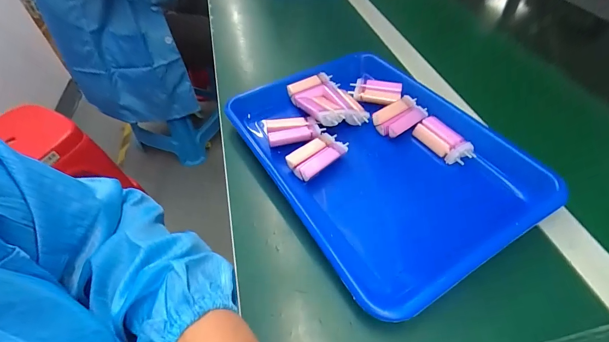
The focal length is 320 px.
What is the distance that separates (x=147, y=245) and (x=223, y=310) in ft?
0.279

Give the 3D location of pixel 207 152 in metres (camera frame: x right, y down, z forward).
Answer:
(-0.506, -0.098, 1.671)

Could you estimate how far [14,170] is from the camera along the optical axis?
0.229 m

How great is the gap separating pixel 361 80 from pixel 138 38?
94.8 cm

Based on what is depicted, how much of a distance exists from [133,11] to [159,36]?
98 millimetres

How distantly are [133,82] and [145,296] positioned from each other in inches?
45.35

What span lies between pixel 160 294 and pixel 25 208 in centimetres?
11.5

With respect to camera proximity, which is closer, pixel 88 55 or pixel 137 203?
pixel 137 203

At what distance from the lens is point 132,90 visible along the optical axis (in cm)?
121.4

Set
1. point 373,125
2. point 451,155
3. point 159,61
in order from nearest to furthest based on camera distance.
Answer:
point 451,155, point 373,125, point 159,61

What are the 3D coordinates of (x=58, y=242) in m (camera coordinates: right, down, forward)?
(-0.193, 0.056, 0.252)

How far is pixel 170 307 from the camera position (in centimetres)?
22.8

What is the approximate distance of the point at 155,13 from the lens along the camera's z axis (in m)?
1.080

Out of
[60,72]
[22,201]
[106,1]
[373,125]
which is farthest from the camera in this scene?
[60,72]

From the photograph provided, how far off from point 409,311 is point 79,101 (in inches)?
94.60

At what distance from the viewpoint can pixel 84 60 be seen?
1.154m

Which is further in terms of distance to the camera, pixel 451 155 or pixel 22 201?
pixel 451 155

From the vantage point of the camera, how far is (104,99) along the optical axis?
1252 millimetres

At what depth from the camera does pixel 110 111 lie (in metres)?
1.297

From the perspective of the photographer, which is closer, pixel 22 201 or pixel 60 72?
pixel 22 201

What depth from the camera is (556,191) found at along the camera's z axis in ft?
1.002

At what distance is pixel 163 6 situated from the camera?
1085mm

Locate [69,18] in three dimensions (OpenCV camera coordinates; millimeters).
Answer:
(-781, -508, 1066)
